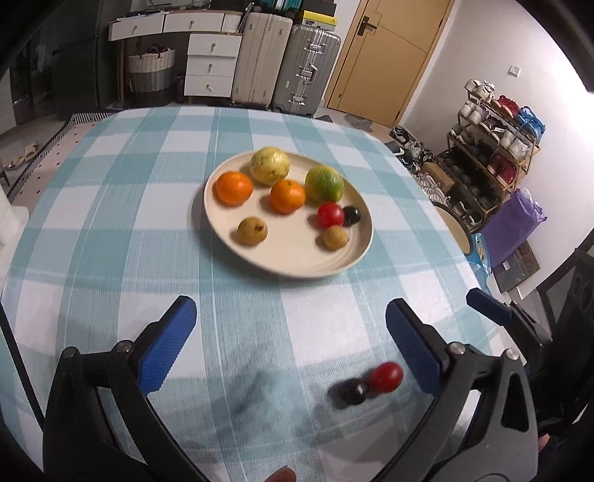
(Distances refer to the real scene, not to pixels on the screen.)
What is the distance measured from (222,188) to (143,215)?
0.323 feet

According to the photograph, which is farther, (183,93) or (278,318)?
(183,93)

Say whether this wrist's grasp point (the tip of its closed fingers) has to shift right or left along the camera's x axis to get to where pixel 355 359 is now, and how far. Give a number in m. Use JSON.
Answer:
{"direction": "right", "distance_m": 0.060}

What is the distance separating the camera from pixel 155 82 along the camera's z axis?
3.663 feet

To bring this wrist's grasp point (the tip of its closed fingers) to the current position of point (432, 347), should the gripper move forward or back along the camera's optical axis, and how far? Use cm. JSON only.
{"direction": "back", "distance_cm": 6.5}

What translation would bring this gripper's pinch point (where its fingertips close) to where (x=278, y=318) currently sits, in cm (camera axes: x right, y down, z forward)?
(-1.1, 4.1, 6.1)

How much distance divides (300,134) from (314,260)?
0.970ft

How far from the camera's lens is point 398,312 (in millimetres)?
96

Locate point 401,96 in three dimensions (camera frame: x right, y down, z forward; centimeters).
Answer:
(119.1, -146.4, 193.2)

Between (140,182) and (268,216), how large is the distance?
0.177m

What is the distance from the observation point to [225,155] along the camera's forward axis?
12.66 inches

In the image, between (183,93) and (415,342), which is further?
(183,93)

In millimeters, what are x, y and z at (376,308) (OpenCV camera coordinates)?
(90, 81, 222)

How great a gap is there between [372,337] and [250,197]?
0.199 meters

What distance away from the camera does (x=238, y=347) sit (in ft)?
0.540

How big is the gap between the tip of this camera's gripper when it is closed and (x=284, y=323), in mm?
74

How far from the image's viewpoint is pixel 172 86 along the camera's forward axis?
4.127ft

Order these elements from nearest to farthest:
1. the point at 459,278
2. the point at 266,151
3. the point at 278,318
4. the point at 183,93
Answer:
the point at 278,318
the point at 266,151
the point at 459,278
the point at 183,93

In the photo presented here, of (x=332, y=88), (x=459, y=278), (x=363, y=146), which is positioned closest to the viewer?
(x=459, y=278)

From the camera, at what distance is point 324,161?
0.384m

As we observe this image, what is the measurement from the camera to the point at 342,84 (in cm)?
181.7

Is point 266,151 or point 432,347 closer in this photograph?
point 432,347

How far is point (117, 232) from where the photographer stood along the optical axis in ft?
0.635

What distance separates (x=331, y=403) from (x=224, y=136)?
400mm

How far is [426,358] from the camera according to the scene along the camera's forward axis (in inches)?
2.61

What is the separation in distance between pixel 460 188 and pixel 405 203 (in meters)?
1.421

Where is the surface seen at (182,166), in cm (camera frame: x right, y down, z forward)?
(-15.2, -9.2, 28.3)
